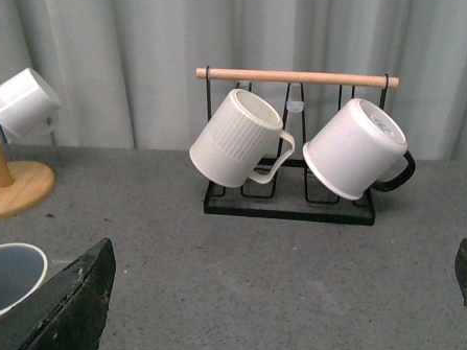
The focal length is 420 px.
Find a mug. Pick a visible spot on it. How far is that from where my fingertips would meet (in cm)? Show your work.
Where the fingertips would meet: pixel (275, 250), depth ≈ 10.0 cm
Mug: pixel (243, 127), depth ≈ 47.2 cm
Forward = object depth - fingertip depth = 47.2 - 10.0 = 37.2 cm
Right of the fingertips ≈ -0.7 cm
Down from the fingertips ≈ -5.5 cm
Total distance = √(forward² + right² + down²) = √(37.2² + (-0.7)² + (-5.5)²) = 37.6 cm
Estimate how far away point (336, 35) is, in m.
0.63
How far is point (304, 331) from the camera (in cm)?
40.1
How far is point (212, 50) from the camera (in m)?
0.62
